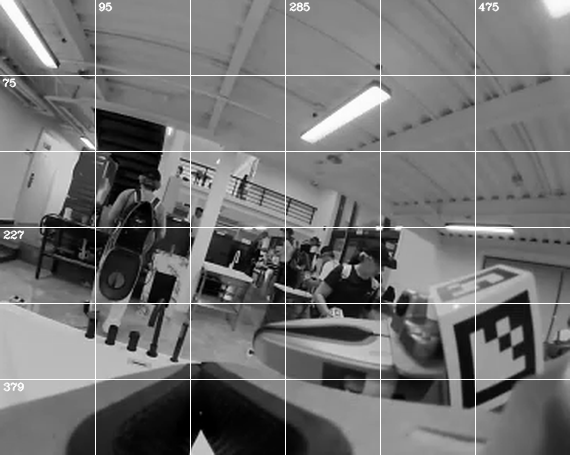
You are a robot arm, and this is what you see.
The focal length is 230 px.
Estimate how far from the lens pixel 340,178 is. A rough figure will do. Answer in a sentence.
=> Relative to the camera, pixel 340,178 sits at a depth of 439 centimeters.
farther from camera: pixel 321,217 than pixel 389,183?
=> yes
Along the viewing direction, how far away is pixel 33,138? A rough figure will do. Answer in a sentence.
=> In this image, the depth of pixel 33,138 is roughly 259 centimeters.
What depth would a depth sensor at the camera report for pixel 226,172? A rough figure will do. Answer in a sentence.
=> The distance from the camera to pixel 226,172 is 346 centimeters.
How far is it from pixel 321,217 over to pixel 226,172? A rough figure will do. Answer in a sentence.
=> Taking depth into account, pixel 321,217 and pixel 226,172 are 347 centimeters apart.
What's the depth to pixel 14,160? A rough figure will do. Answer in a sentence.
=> The distance from the camera to pixel 14,160 is 222 centimeters.
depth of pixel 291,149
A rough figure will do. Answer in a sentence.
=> Pixel 291,149 sits 389 centimeters from the camera.
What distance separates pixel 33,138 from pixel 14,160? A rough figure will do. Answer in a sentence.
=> The distance of pixel 33,138 from pixel 14,160 is about 63 centimeters.
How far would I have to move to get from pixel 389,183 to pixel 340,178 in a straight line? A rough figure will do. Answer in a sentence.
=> Measured in 3D, the distance from pixel 389,183 to pixel 340,178 is 85 centimeters.
